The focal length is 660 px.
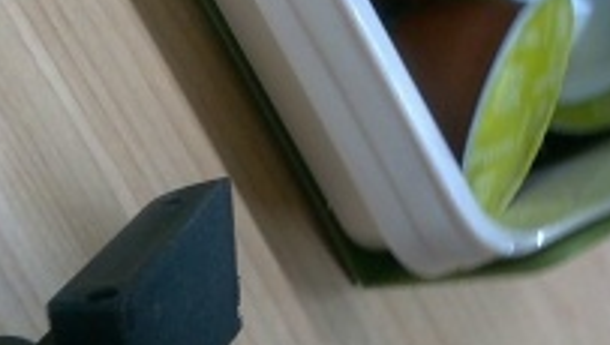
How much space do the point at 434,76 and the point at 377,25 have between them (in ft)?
0.053

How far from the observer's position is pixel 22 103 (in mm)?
136

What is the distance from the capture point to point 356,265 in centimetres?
17.5

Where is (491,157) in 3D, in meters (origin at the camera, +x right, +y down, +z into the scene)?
(0.037, -0.003, 0.126)

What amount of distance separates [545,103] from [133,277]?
0.097 meters

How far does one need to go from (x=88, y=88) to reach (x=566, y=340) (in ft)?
0.703

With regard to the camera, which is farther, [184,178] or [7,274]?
[184,178]

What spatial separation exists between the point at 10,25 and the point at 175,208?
2.88 inches

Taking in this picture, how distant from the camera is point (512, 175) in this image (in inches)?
5.18

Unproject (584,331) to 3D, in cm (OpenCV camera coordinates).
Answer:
(12.6, 7.2, 28.0)

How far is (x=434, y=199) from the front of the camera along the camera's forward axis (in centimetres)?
12.1

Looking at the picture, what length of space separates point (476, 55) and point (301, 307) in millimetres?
79

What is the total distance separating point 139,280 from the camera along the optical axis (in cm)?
7.1

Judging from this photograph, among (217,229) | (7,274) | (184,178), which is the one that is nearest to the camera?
(217,229)

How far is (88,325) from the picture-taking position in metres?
0.067

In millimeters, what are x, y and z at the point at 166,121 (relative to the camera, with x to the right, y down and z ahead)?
(-32, -12, 159)

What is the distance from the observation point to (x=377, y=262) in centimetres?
16.6

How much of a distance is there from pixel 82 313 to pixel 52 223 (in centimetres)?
6.9

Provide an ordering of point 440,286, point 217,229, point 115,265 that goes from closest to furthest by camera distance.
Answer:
point 115,265, point 217,229, point 440,286

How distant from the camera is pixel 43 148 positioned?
136 mm

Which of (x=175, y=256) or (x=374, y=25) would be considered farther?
(x=374, y=25)

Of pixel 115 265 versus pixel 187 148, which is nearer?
pixel 115 265

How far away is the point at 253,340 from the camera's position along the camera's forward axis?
152mm
